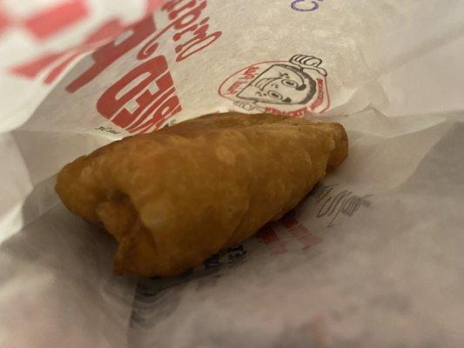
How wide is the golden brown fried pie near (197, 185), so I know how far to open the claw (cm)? About 5.1 cm
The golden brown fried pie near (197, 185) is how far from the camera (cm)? About 28.5 cm
